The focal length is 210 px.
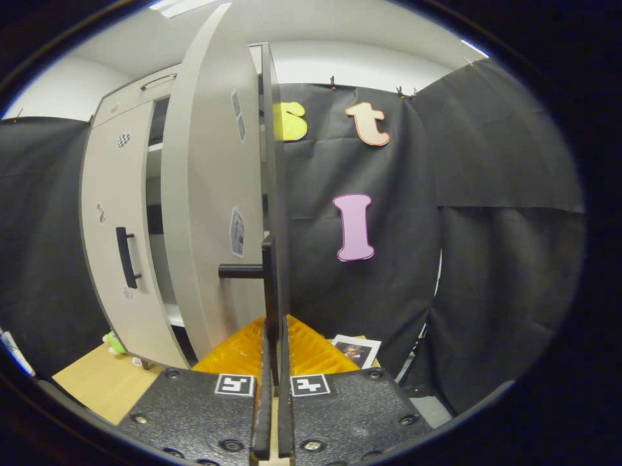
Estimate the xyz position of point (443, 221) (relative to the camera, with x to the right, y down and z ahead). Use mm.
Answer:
(645, -68, 851)

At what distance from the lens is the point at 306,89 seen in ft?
2.73

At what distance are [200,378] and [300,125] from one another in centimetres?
98.9

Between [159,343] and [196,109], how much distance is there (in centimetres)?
58.2

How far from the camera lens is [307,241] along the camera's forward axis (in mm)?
864

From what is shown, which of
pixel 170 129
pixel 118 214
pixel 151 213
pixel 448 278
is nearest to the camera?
pixel 170 129

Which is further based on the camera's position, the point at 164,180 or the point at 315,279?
the point at 315,279

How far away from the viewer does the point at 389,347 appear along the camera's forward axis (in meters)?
0.96

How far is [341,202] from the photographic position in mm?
856

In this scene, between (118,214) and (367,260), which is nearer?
(118,214)

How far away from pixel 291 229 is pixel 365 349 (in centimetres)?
59.5

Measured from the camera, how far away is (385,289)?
922mm

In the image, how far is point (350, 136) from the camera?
846 millimetres

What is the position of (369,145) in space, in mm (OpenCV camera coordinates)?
(285, -449, 855)

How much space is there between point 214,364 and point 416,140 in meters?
1.15

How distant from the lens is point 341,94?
0.85 meters

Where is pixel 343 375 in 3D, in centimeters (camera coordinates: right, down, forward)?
(1.7, 6.4, 6.4)

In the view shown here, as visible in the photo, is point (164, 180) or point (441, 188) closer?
point (164, 180)

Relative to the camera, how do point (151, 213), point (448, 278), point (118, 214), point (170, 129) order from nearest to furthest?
point (170, 129) < point (118, 214) < point (151, 213) < point (448, 278)

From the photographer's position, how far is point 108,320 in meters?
0.33

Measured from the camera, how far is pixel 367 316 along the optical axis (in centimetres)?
93.4

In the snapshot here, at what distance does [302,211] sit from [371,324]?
0.73 m
